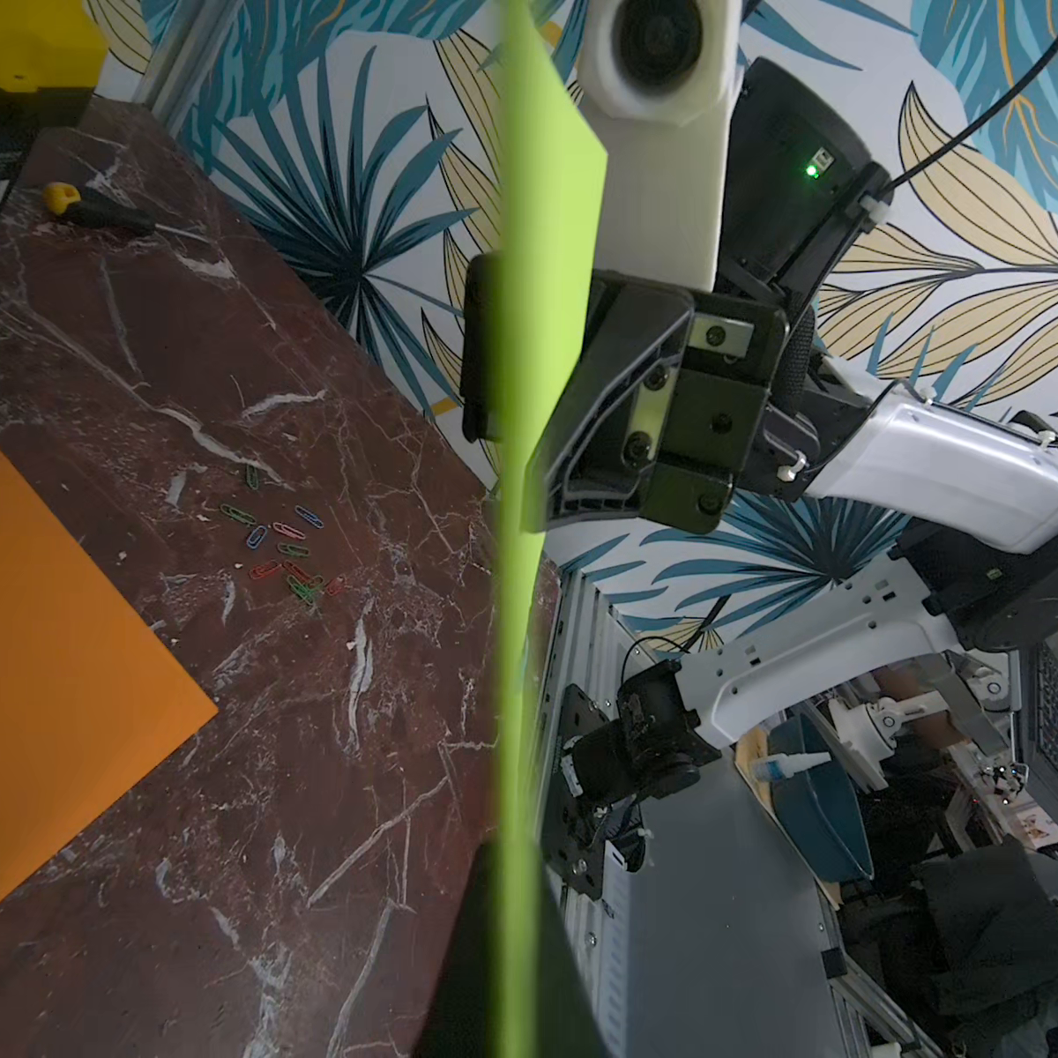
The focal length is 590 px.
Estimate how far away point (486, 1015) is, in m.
0.06
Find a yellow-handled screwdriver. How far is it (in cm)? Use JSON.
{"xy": [80, 207], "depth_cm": 47.1}
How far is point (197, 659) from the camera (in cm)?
36.9
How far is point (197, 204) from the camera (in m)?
0.63
